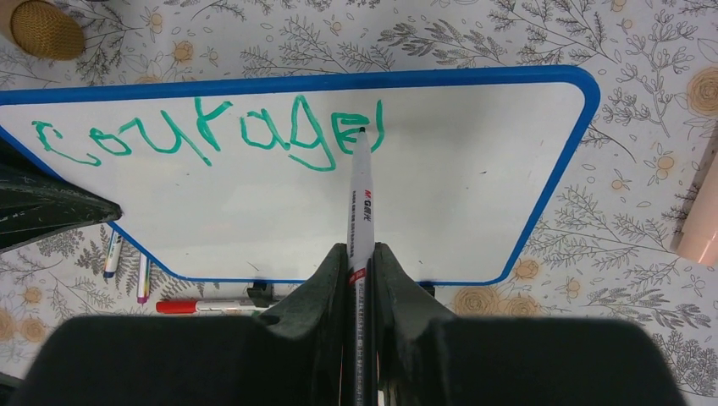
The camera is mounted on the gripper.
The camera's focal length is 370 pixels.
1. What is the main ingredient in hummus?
Chickpeas
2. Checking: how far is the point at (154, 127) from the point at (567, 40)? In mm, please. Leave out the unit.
321
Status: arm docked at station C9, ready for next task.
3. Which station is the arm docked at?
C9
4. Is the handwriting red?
No, it's green.
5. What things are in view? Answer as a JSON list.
["whiteboard with blue border", "markers", "patterned tablecloth", "black gripper", "green handwriting"]
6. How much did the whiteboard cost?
The photo can't tell me what the whiteboard cost.
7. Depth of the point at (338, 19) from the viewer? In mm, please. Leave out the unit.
322
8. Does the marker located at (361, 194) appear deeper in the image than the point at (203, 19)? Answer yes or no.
No
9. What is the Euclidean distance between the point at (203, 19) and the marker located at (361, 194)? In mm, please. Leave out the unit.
292
